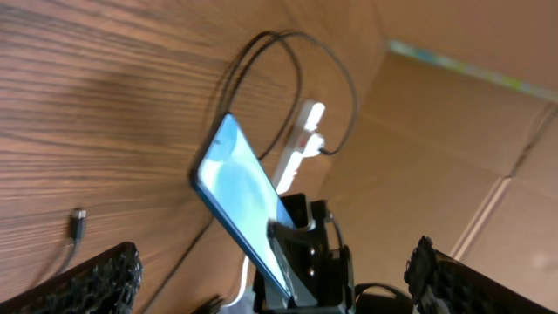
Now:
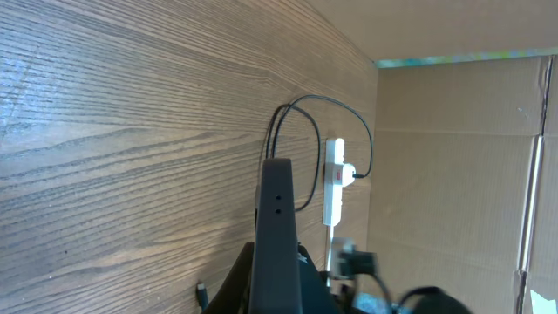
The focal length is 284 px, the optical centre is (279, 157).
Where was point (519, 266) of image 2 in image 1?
hidden
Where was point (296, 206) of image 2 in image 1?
hidden
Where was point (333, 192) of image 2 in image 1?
[290, 158]
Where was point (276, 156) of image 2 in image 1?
[240, 91]
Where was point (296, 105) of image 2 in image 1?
[287, 39]
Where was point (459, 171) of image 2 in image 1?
[420, 184]
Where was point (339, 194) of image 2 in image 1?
[296, 163]
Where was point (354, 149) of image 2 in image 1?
[330, 122]
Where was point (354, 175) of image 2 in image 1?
[320, 149]
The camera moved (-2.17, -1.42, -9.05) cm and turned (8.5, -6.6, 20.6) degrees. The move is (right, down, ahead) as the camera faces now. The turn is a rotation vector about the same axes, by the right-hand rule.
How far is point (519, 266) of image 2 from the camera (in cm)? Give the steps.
Match in image 1: hidden, so can't triangulate
Depth ≈ 77.6 cm
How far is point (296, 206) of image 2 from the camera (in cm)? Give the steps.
Match in image 1: hidden, so can't triangulate
Depth ≈ 56.0 cm
